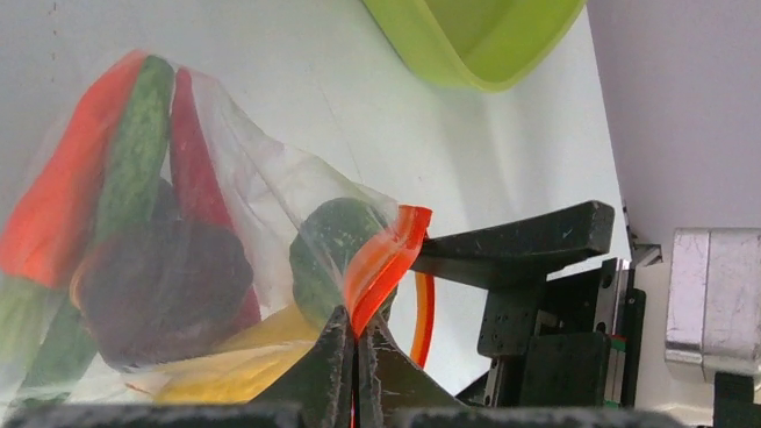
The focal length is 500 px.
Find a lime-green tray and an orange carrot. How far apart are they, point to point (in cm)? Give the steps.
Lime-green tray: pixel (474, 25), depth ≈ 53.6 cm
Orange carrot: pixel (43, 239), depth ≈ 31.3 cm
Difference across the image ≈ 39.9 cm
Depth difference = 53.6 − 31.3 = 22.3 cm
Straight-line distance = √(difference across the image² + depth difference²) = √(39.9² + 22.3²) = 45.7 cm
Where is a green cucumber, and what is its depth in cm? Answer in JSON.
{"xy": [129, 193], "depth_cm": 34.2}
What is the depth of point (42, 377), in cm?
31.2
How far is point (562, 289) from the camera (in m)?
0.24
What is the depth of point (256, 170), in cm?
38.6
